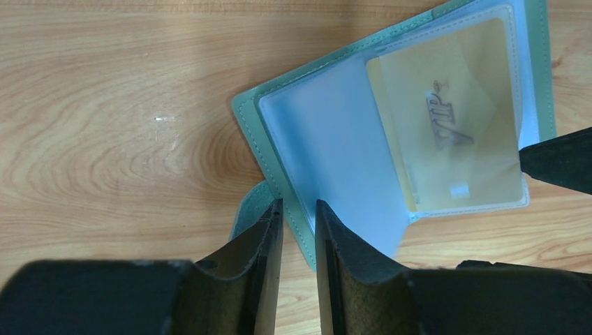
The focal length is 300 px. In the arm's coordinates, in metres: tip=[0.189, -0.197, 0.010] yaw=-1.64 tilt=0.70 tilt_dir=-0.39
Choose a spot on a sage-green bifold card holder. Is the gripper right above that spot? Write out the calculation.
Sage-green bifold card holder: pixel (387, 130)
Going straight down, the gripper lands at: (296, 203)
Offset right in the image: about 0.046 m
Offset up in the image: about 0.036 m
Image right, in the arm's axes = (cos(yaw), sin(yaw)) = (cos(-1.64), sin(-1.64)) = (-0.069, -0.998)
Image up, in the arm's axes = (-sin(yaw), cos(yaw)) = (0.998, -0.069)
Move = offset right * image right + offset up * image up = 0.046 * (-0.069, -0.998) + 0.036 * (0.998, -0.069) = (0.033, -0.048) m
Goal = tip + move = (0.189, -0.197) + (0.033, -0.048) = (0.222, -0.245) m
Length of the move = sqrt(0.033^2 + (-0.048)^2) = 0.058 m
Lined up (within 0.02 m)? 0.058 >= 0.02, so no
